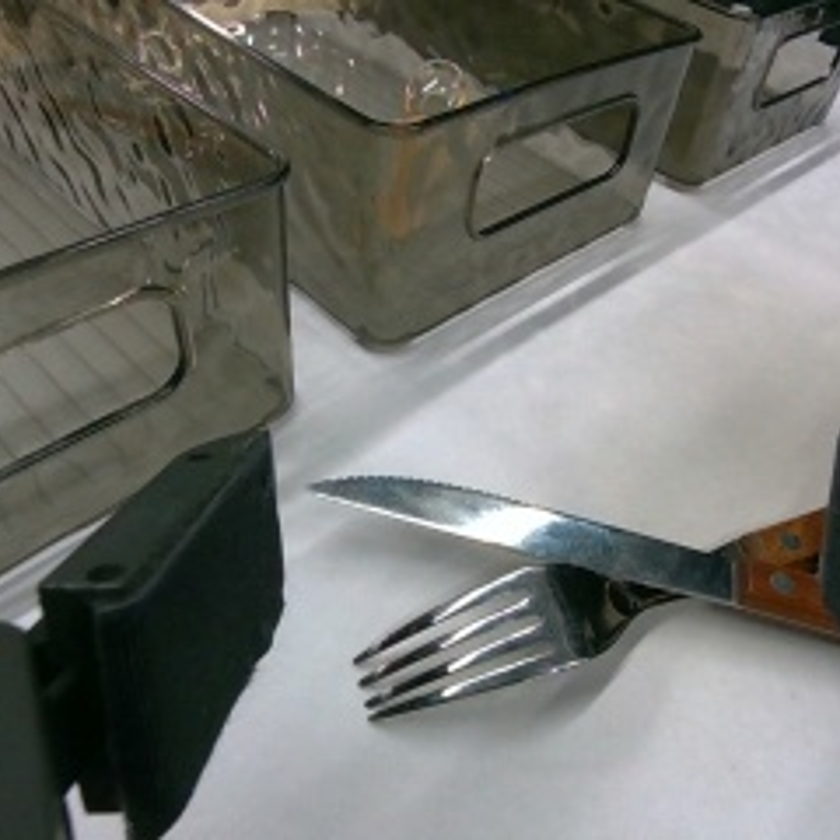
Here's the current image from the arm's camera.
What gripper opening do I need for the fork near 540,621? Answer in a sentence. The fork near 540,621 measures 2.2 centimeters across.
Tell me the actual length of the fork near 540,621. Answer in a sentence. A ruler laid along the fork near 540,621 would read about 6.9 centimeters.
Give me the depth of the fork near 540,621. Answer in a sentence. The distance between the camera and the fork near 540,621 comes out to 16.9 centimeters.
